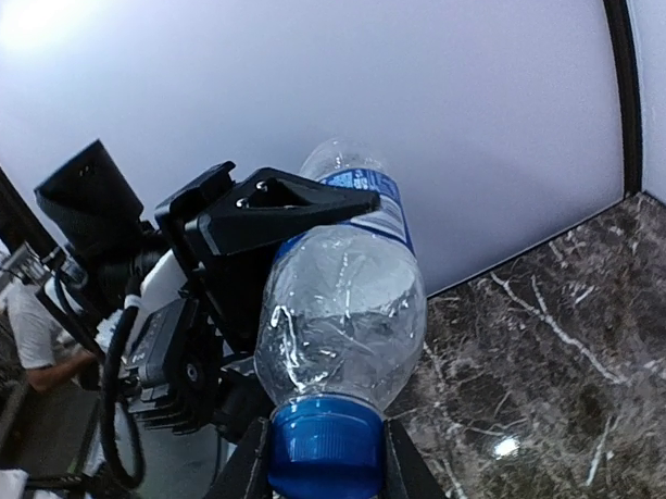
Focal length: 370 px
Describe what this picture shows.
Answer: A black robotic gripper holds a clear plastic bottle with a blue cap upside down, near a pale panel and a dark marbled surface.
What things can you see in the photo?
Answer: I can see a clear bottle with a blue cap, black robot grippers, a cable, a pale panel, a dark marbled surface and part of a person.
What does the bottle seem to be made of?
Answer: It seems to be made of clear plastic.
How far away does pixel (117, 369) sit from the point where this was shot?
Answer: The camera is separated from pixel (117, 369) by 11.7 cm.
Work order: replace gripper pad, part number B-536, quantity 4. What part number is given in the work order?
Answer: The part number is B-536.
